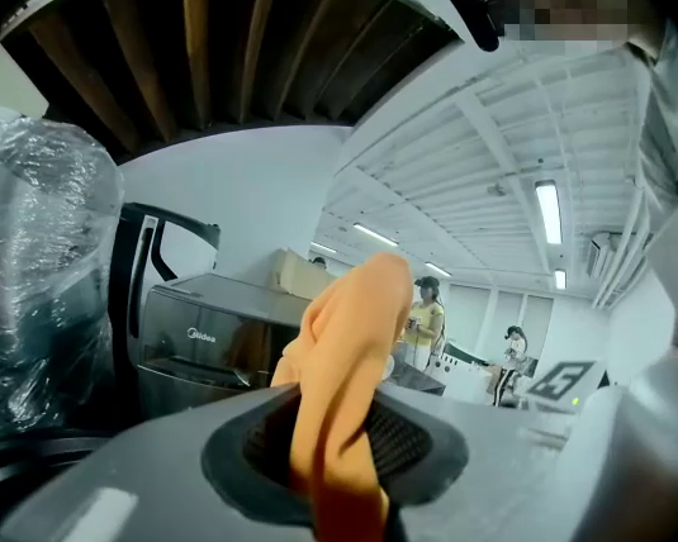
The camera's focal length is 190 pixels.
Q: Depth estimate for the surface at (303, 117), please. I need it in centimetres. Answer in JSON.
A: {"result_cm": 136.3}
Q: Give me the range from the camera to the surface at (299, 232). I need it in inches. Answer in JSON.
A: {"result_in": 59.5}
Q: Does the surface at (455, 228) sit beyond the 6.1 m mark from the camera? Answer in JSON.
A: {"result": false}
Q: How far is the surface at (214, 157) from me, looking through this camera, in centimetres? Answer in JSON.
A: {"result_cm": 112.2}
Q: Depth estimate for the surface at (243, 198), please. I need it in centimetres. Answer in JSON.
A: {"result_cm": 125.6}
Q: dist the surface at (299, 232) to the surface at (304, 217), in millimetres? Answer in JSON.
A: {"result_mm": 135}
